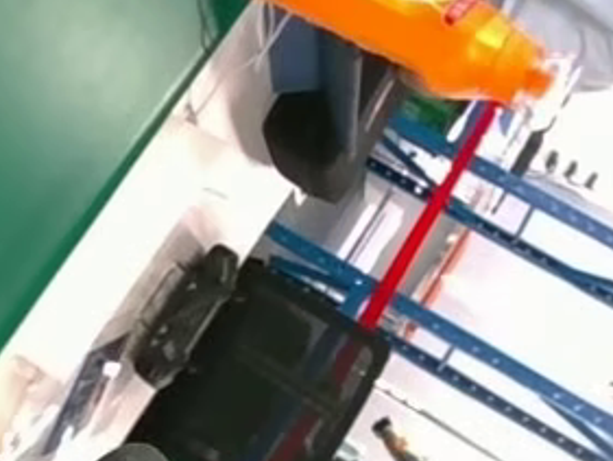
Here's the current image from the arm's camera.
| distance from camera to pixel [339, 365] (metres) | 2.0 |
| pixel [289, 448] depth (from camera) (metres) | 2.0 |
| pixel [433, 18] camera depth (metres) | 0.7 |
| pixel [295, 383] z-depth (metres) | 2.0 |
